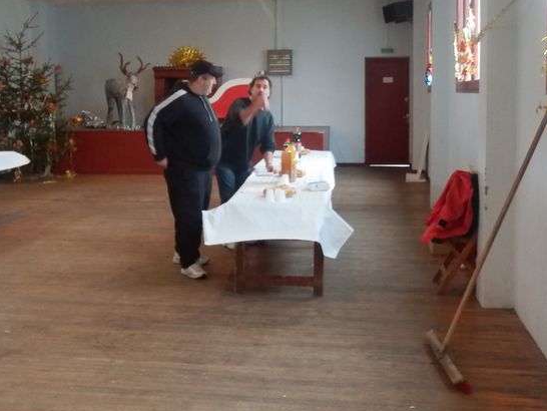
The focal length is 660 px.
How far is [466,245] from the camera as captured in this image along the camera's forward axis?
15.0 ft

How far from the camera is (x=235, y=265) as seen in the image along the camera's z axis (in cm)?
469

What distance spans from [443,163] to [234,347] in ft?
15.8

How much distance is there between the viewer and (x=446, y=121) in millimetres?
7692

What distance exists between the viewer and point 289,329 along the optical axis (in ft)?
13.1

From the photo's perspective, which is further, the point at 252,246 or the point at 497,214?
the point at 252,246

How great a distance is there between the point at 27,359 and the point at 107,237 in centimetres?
299

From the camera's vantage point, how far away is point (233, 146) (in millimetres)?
5564

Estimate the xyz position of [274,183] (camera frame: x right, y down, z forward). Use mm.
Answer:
(1, -163, 4883)

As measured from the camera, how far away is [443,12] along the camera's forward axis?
24.4 ft

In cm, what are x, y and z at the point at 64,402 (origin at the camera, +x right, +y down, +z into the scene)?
(-96, 90, 308)

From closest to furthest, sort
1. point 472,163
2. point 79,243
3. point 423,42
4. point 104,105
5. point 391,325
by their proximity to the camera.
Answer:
1. point 391,325
2. point 472,163
3. point 79,243
4. point 423,42
5. point 104,105

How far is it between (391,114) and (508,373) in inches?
368

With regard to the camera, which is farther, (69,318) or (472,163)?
(472,163)

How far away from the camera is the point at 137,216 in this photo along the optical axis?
7579 mm

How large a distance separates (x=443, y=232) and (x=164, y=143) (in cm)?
204

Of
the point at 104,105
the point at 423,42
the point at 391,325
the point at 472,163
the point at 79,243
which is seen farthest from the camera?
the point at 104,105

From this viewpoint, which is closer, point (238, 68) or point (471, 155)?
point (471, 155)

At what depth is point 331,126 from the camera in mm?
12467

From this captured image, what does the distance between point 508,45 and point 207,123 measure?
2.08m

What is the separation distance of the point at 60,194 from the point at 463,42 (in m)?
5.79

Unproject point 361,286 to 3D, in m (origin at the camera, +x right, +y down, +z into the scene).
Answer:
(0.63, 0.57, 4.84)

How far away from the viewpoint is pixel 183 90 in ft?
15.5
